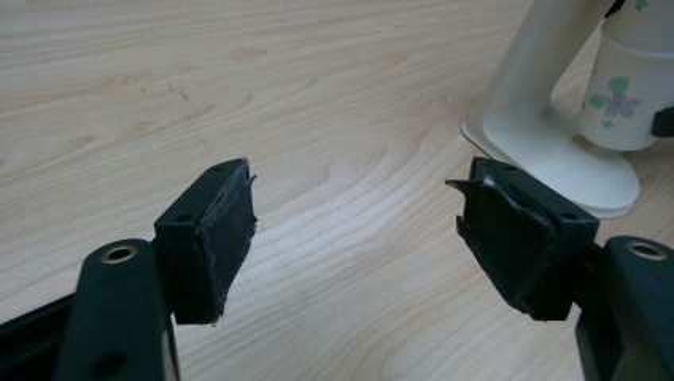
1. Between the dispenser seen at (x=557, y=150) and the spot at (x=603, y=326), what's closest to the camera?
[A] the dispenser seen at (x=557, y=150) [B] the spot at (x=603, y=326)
[B]
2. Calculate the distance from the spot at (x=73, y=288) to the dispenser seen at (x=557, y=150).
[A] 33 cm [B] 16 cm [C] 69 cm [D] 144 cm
[A]
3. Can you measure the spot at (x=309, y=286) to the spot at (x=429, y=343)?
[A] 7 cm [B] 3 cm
[A]
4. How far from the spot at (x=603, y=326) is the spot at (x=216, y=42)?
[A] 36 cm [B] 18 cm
[A]
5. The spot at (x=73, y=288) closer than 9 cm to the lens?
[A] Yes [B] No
[B]
